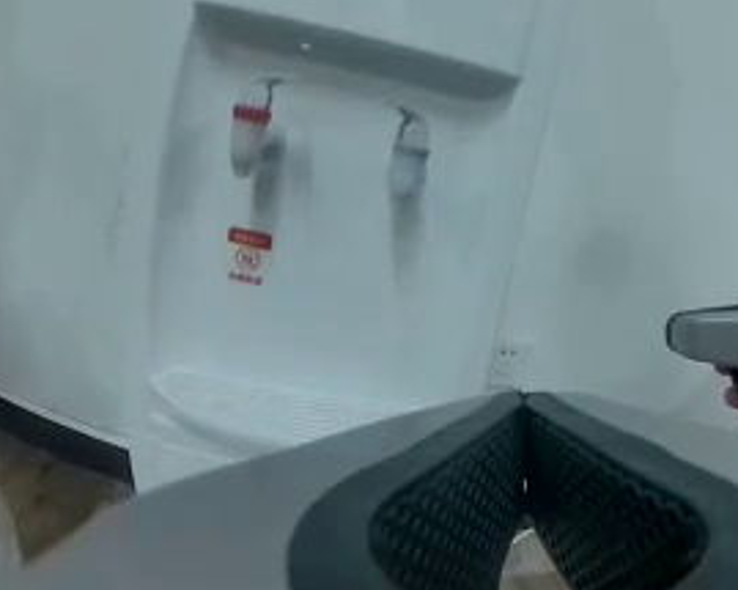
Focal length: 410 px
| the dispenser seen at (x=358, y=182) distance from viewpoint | 32 centimeters |
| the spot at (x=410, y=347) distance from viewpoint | 35 centimeters |
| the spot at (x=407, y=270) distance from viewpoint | 34 centimeters |
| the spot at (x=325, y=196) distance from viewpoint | 32 centimeters |
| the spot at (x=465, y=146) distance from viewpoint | 29 centimeters |
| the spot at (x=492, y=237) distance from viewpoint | 30 centimeters |
